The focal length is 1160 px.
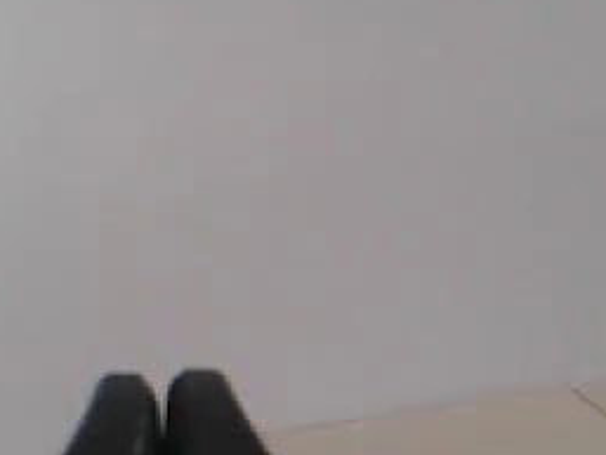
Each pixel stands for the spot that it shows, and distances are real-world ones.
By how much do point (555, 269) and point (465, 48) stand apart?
0.154 m

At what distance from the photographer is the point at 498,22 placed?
0.691 metres

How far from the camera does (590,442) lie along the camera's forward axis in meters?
0.709

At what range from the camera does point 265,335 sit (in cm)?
71.3

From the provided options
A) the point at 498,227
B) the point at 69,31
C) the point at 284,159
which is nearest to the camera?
the point at 69,31

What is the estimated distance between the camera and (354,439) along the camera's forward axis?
0.727 m

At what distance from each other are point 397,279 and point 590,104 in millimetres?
155

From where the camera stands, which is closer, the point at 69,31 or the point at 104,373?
the point at 69,31

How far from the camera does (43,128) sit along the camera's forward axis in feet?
2.095

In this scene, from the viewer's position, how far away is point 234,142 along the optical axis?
672 millimetres

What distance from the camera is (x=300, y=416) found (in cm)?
73.5

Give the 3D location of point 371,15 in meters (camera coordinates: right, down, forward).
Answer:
(0.039, -0.122, 0.671)

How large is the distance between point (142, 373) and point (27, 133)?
0.163m

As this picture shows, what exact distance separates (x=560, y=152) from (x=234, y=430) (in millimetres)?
646

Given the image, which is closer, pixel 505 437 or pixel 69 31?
pixel 69 31

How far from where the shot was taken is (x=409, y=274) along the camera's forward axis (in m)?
0.726

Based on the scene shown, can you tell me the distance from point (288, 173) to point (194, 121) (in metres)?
0.065

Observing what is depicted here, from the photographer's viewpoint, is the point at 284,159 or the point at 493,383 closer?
the point at 284,159

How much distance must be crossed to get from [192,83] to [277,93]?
1.98 inches

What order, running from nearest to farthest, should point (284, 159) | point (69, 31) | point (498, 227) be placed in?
point (69, 31) → point (284, 159) → point (498, 227)

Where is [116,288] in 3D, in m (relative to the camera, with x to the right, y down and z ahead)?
(-0.109, 0.036, 0.679)

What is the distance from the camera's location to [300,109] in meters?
0.677

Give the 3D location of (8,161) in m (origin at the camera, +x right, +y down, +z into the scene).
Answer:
(-0.165, -0.036, 0.639)
